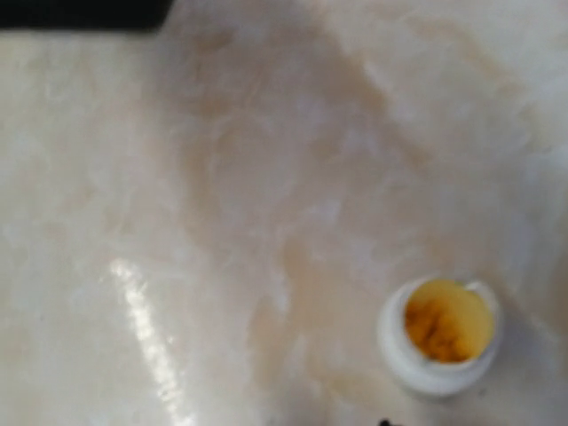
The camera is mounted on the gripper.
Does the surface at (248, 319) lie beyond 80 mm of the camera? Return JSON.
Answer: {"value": true}
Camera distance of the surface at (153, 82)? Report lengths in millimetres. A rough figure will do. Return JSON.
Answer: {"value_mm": 191}
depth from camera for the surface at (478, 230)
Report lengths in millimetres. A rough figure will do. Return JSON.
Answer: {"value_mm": 145}
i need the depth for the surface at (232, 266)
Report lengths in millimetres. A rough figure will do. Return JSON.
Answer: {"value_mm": 153}
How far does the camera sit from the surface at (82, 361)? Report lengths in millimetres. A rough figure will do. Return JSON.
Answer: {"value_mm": 147}
